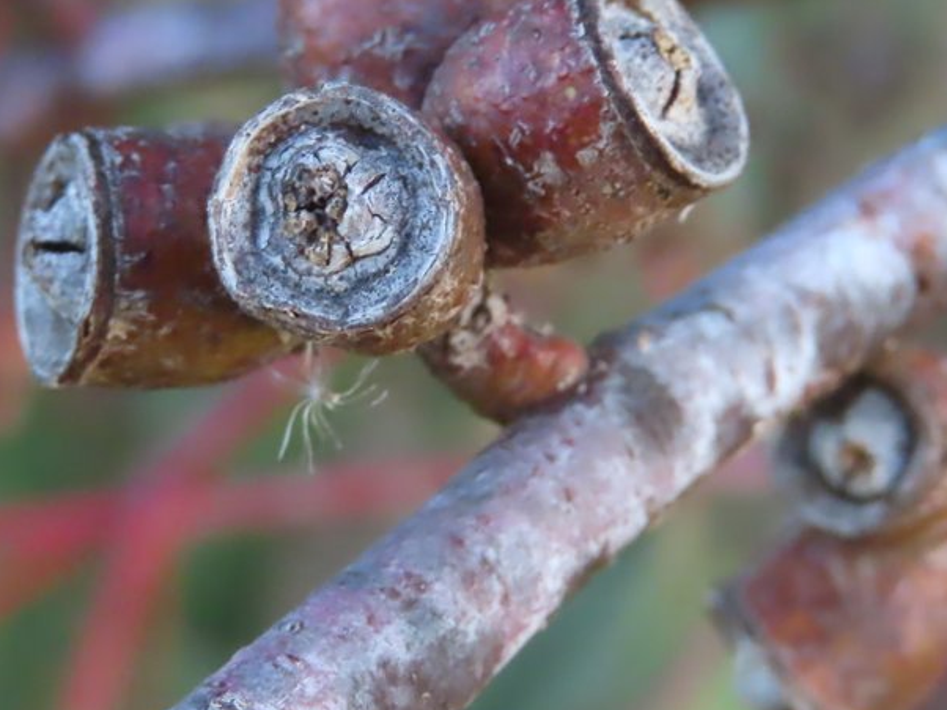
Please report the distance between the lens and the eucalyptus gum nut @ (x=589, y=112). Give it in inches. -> 3.3 in.
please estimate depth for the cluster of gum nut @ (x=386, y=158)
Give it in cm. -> 8.5 cm.
